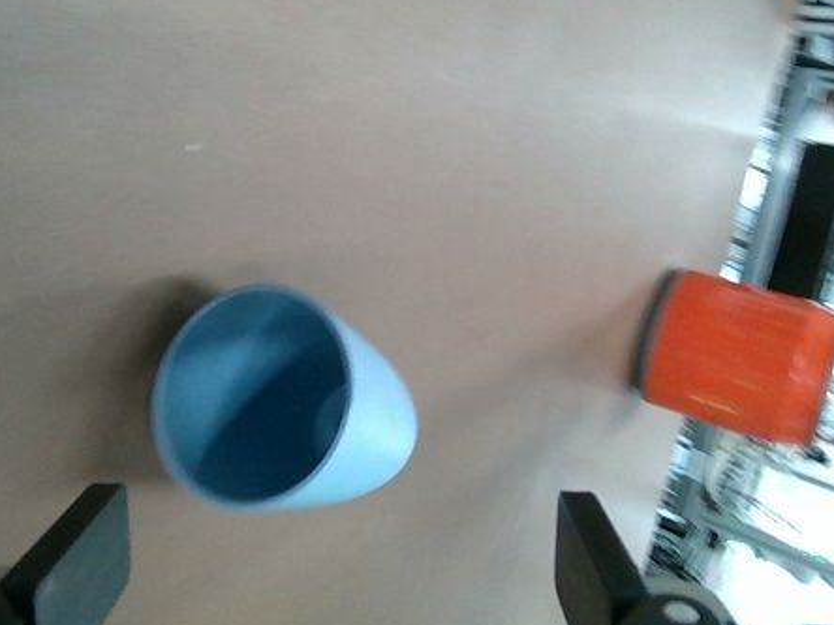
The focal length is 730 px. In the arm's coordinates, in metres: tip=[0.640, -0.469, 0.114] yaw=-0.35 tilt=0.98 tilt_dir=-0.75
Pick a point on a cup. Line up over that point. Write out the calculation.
Cup: at (282, 400)
Spot straight below the gripper: (50, 369)
Error right in the image: about 0.087 m
Error up in the image: about -0.058 m
Image right, in the arm's axes = (cos(yaw), sin(yaw)) = (cos(-0.35), sin(-0.35)) = (0.939, -0.343)
Image up, in the arm's axes = (-sin(yaw), cos(yaw)) = (0.343, 0.939)
Move = error right * image right + error up * image up = 0.087 * (0.939, -0.343) + (-0.058) * (0.343, 0.939) = (0.062, -0.084) m
New position = tip + move = (0.640, -0.469) + (0.062, -0.084) = (0.702, -0.553) m
Distance to move = sqrt(0.062^2 + (-0.084)^2) = 0.104 m
Lined up already (within 0.02 m)? 0.104 >= 0.02, so no
